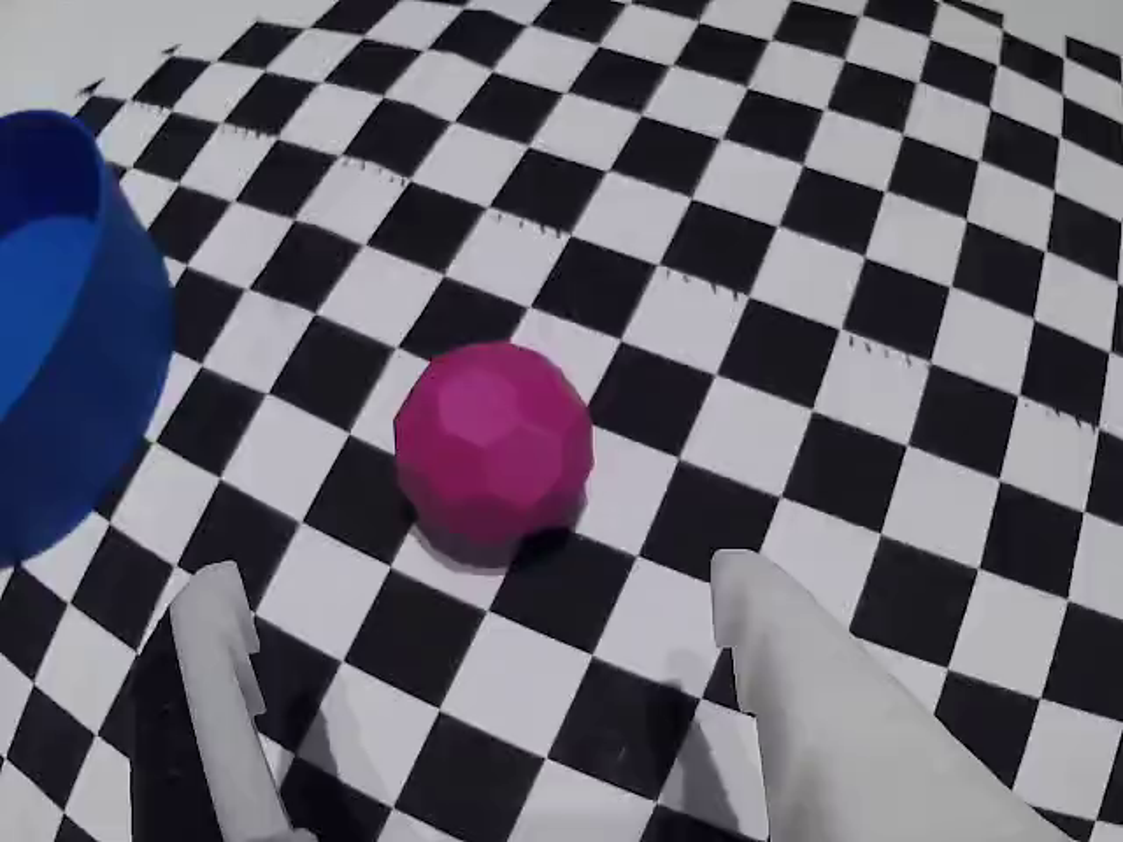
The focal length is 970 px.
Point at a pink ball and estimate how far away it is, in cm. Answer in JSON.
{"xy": [493, 451], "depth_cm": 14.7}
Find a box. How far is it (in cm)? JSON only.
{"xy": [72, 334], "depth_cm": 14.8}
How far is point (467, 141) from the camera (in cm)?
21.5
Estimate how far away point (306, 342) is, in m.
0.189
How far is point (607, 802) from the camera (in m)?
0.150
